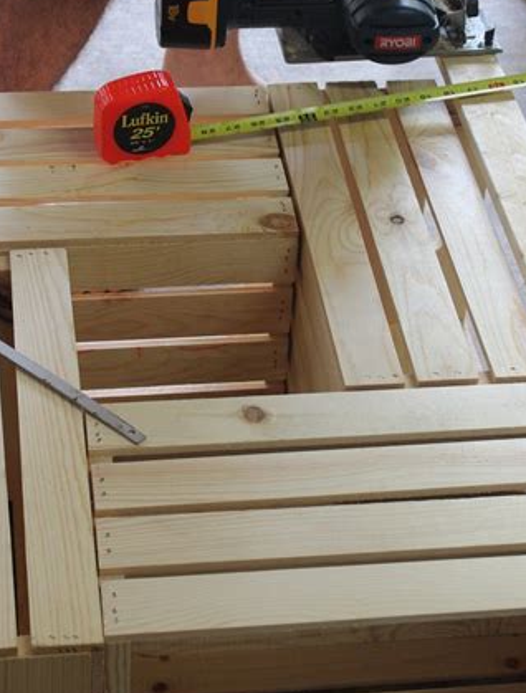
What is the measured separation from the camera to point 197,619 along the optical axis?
169 cm

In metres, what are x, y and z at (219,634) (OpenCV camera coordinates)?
(-0.05, 0.31, 1.69)

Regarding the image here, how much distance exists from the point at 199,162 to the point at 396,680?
836 mm

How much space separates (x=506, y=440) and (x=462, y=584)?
26 centimetres

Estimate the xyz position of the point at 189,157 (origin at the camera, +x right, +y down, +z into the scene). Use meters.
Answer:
(-0.12, -0.30, 2.40)

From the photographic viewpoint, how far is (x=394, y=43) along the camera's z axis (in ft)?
8.17

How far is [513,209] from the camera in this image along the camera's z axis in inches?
91.3

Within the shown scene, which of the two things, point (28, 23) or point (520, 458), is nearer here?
point (520, 458)

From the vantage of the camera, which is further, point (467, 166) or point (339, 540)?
point (467, 166)

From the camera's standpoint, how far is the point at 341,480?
1856mm

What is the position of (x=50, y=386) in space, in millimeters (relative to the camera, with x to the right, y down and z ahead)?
(-269, 50, 1949)

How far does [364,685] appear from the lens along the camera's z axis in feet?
7.26

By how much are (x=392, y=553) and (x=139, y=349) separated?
2.54 ft

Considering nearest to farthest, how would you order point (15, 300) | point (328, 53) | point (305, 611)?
1. point (305, 611)
2. point (15, 300)
3. point (328, 53)

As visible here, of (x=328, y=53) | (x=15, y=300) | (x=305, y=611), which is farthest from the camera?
(x=328, y=53)

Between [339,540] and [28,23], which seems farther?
[28,23]

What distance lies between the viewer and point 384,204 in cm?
232

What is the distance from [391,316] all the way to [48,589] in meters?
0.69

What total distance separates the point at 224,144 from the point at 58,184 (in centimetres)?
29

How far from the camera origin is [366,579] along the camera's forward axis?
1740mm

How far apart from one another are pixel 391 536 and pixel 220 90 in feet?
3.36

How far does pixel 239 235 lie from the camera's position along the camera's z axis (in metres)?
2.26

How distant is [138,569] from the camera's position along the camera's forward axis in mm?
1748
